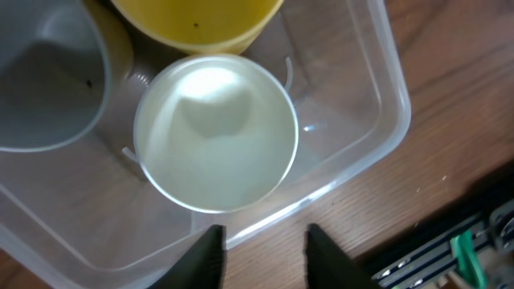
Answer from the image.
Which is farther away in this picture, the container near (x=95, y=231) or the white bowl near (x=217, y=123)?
The container
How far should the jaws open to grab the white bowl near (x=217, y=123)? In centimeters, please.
7.2 centimetres
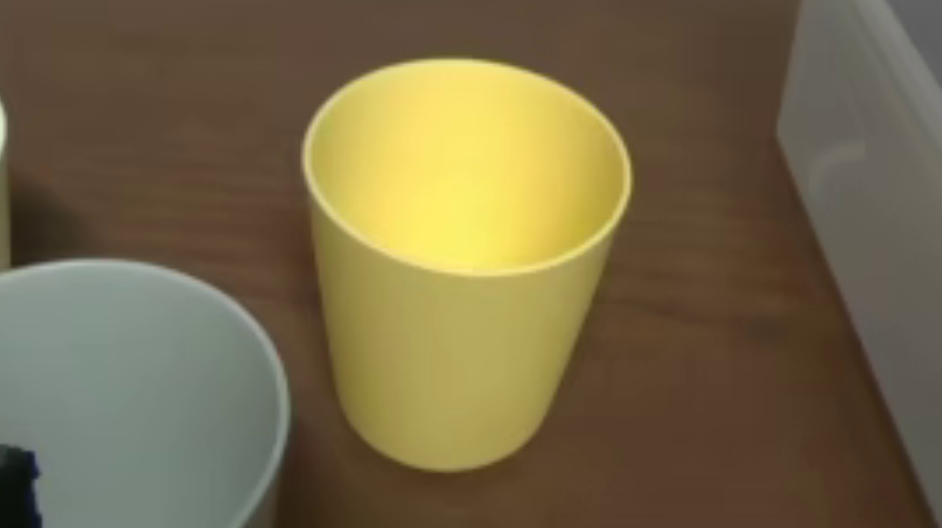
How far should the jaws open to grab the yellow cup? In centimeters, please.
6.1 centimetres
